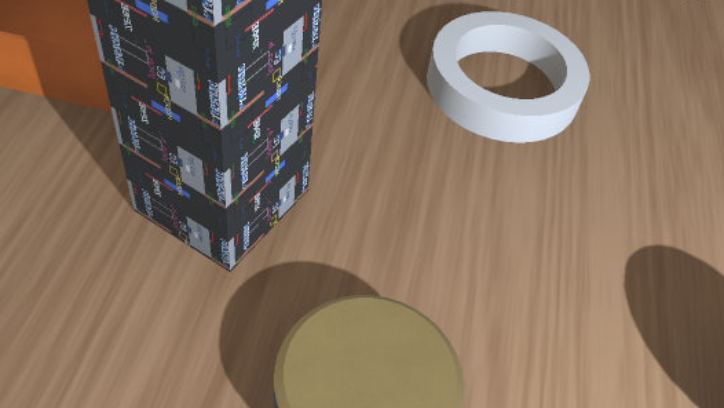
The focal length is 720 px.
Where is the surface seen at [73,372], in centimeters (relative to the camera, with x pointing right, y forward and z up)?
(-13.6, 34.0, -7.9)

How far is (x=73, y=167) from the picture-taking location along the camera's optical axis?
0.417m

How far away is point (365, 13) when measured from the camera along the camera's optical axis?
53.8cm

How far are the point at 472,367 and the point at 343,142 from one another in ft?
0.538

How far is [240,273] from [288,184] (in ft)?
0.179

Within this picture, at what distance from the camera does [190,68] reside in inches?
11.16

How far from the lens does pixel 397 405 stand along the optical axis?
12.20 inches

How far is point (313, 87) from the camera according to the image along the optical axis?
358 millimetres

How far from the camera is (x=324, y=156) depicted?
0.443 m

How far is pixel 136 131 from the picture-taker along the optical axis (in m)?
0.341

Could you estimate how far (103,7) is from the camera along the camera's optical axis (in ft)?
0.951

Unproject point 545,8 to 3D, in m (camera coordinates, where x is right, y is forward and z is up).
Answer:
(0.144, 0.566, 0.153)
